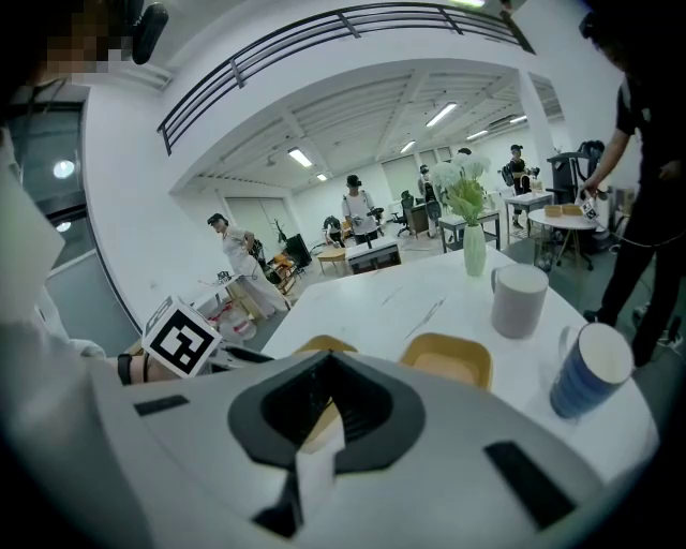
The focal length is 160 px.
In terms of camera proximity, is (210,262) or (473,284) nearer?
(473,284)

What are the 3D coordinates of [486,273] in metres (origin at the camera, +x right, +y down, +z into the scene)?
(0.375, 0.001, 0.316)

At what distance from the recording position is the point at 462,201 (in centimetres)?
26.6

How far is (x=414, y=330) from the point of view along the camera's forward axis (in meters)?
0.28

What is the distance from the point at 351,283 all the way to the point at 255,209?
4435 millimetres

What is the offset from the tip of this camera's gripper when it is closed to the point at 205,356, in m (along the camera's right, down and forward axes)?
(-0.133, 0.036, 0.028)

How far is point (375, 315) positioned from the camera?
36.3cm

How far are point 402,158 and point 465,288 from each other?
20.489 feet

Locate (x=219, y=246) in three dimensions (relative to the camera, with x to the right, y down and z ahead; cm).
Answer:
(-204.5, -48.4, 247.2)

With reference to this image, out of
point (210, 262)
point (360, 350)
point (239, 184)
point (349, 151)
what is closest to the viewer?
point (360, 350)

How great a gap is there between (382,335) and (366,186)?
601.0cm

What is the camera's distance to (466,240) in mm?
309

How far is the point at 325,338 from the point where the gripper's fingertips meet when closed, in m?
0.18

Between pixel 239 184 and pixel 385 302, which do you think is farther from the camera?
pixel 239 184

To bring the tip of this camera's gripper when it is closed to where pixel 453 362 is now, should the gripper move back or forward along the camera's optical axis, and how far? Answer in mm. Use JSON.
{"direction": "forward", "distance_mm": 82}

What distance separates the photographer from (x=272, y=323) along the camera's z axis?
210.1 centimetres

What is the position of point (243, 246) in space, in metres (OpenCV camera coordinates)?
(-1.134, -0.340, 1.836)

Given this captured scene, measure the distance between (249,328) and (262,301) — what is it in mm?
446

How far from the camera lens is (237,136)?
148.7 cm

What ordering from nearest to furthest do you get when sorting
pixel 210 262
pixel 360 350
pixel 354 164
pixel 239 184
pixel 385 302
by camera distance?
pixel 360 350
pixel 385 302
pixel 210 262
pixel 239 184
pixel 354 164

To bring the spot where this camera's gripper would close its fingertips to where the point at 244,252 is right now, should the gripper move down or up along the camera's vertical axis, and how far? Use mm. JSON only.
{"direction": "up", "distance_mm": 316}

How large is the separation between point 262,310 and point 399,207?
18.140ft

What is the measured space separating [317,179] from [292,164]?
154.4 centimetres

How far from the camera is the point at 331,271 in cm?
382.3

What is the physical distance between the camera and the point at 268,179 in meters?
3.91

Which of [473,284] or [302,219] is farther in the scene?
[302,219]

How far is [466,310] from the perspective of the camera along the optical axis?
0.26 metres
